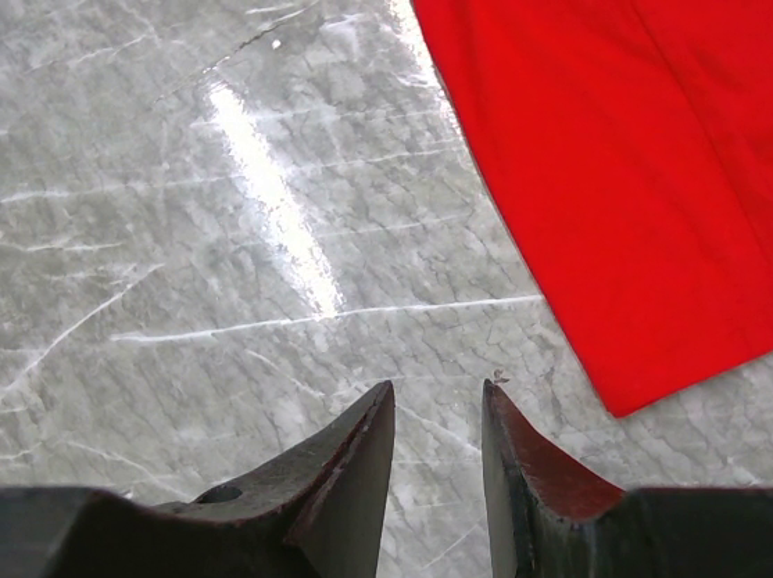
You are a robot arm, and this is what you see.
To center the gripper on the red cloth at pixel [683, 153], go left or right? Use a full sentence.
Relative to the gripper, the red cloth is on the right.
How far does the TCP still need to travel forward to reach the level of the red cloth? Give it in centimeters. Round it. Use a full sentence.
The axial distance from the jaws to the red cloth is 14 cm.
